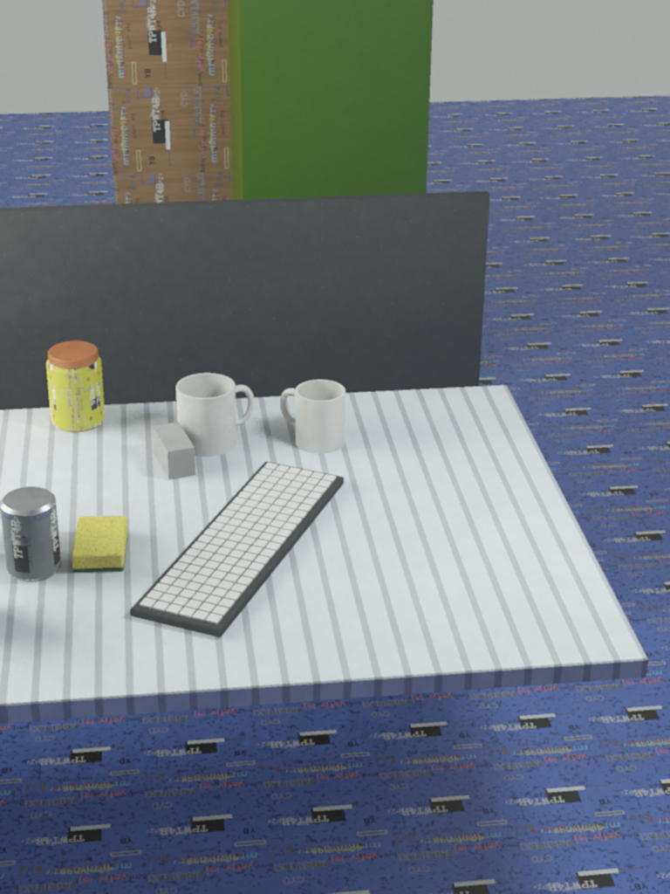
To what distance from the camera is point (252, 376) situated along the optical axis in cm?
287.0

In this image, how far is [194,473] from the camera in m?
2.375

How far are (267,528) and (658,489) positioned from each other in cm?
181.9

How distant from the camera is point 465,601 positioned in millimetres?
2081

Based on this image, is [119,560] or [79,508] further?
[79,508]

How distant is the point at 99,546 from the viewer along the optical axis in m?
2.143

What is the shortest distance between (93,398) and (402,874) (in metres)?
0.949

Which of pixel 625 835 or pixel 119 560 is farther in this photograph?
pixel 625 835

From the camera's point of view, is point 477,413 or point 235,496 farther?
point 477,413

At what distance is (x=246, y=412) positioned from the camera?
8.144 ft

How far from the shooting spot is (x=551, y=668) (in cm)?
195.9

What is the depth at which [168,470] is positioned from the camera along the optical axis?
235.6cm

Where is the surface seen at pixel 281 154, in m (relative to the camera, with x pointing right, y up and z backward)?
(-0.131, 0.712, -3.825)

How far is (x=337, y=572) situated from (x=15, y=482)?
541mm

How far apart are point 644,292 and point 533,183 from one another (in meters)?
1.076

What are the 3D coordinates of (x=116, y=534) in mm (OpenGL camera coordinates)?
(-302, -121, -2169)

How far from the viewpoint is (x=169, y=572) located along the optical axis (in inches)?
82.97

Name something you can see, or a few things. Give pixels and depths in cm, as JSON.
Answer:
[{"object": "mug", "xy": [210, 412], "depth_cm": 239.7}, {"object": "jar", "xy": [75, 386], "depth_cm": 245.4}]
